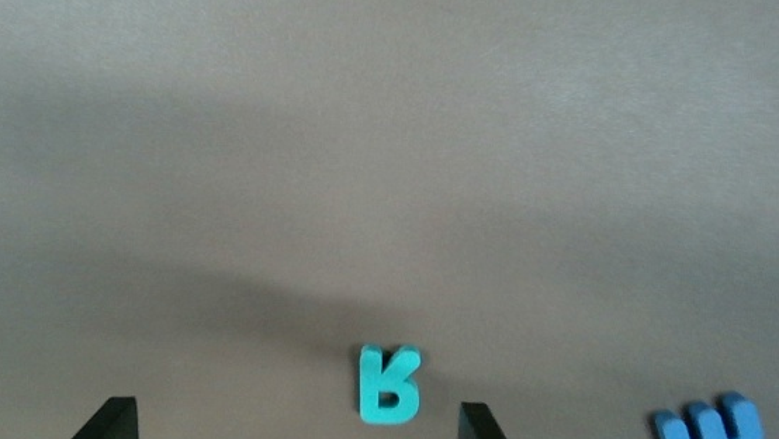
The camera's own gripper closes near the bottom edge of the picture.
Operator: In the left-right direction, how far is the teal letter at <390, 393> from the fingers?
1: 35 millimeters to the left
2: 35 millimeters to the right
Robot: 2
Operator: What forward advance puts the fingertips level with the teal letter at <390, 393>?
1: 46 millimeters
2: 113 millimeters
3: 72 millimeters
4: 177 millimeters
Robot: 3
